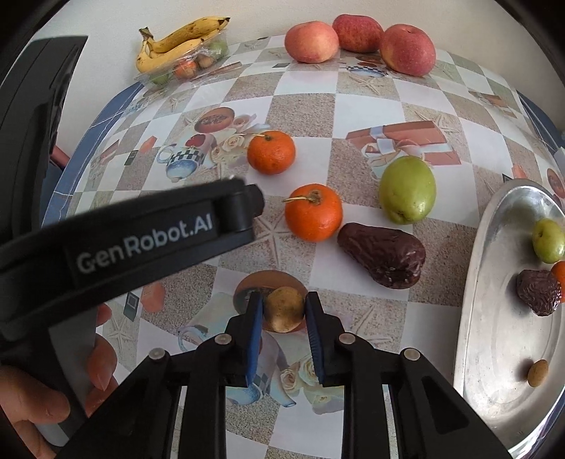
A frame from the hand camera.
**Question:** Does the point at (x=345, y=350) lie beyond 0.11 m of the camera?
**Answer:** No.

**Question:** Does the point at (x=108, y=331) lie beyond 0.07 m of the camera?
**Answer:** Yes.

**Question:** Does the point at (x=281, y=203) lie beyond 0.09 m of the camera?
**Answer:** Yes.

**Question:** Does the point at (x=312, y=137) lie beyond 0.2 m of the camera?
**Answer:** No.

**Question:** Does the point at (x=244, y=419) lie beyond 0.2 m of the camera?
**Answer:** No.

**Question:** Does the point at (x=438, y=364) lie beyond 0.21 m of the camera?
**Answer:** No.

